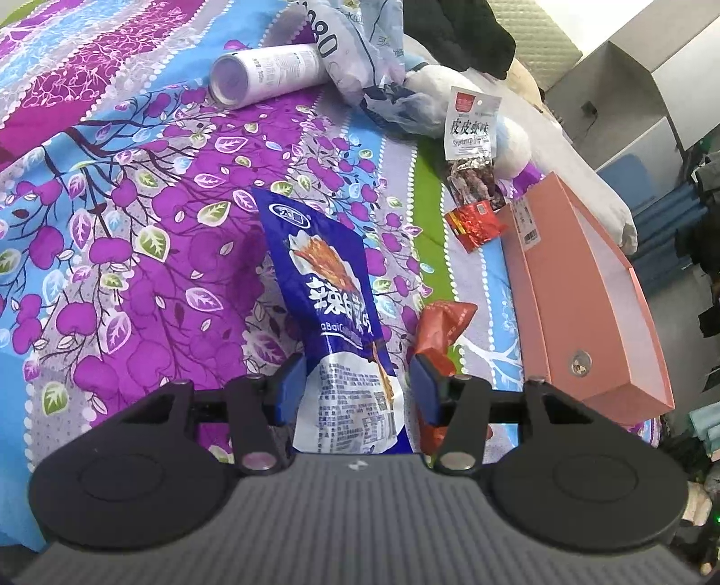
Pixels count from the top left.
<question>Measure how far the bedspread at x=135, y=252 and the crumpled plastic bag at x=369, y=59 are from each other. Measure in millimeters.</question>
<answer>295 mm</answer>
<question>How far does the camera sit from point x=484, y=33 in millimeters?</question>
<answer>671 mm</answer>
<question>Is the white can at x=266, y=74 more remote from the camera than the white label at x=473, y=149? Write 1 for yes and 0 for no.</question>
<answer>0</answer>
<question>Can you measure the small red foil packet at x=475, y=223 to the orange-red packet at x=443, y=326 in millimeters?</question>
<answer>185 mm</answer>
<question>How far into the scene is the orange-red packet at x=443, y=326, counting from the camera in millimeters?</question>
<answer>248 mm</answer>
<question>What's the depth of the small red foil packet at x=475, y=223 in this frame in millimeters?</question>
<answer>382 mm</answer>
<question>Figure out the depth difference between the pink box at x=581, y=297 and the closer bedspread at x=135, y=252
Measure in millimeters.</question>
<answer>134 mm</answer>
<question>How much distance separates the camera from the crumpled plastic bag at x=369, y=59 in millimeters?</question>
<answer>301 mm</answer>
